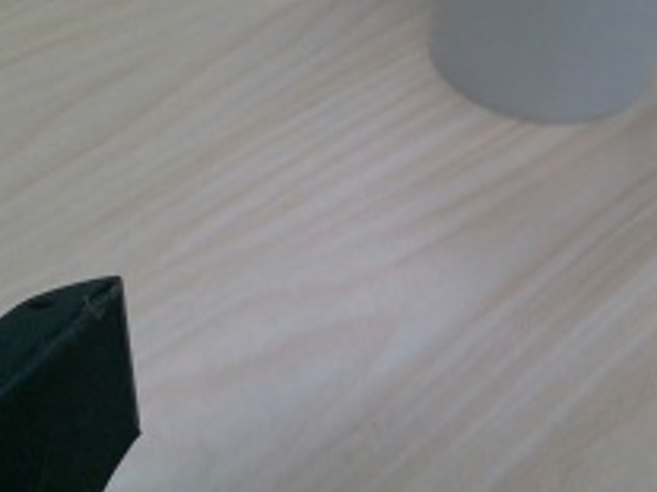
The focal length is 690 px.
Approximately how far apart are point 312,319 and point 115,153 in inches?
3.55

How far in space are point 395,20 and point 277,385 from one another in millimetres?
155

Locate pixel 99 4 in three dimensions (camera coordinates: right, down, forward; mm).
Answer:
(-87, -93, 278)

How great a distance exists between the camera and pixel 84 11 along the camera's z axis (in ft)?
0.908

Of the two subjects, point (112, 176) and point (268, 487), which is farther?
point (112, 176)

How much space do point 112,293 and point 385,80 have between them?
6.90 inches

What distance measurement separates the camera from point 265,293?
192 millimetres

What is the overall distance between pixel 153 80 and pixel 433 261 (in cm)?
12.2

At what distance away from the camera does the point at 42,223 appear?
0.695 feet

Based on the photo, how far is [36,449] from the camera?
72 millimetres

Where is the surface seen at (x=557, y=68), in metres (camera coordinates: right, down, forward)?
(0.072, -0.055, 0.211)

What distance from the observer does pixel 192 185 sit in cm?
21.8

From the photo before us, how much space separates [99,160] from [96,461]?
0.160 metres

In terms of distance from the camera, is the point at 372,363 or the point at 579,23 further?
the point at 579,23

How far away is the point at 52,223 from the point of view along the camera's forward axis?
212 mm

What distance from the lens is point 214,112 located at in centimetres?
23.7

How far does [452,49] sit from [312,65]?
0.051 metres

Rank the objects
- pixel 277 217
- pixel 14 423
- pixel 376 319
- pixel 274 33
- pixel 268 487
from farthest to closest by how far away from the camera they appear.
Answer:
pixel 274 33
pixel 277 217
pixel 376 319
pixel 268 487
pixel 14 423

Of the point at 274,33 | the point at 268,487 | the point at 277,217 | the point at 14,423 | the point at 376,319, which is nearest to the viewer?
the point at 14,423

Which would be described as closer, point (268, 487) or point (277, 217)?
point (268, 487)

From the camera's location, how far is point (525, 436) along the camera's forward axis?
16.2 centimetres

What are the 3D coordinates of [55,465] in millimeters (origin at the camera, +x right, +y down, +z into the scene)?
(-28, 23, 75)

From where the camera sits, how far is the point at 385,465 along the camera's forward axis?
0.160m
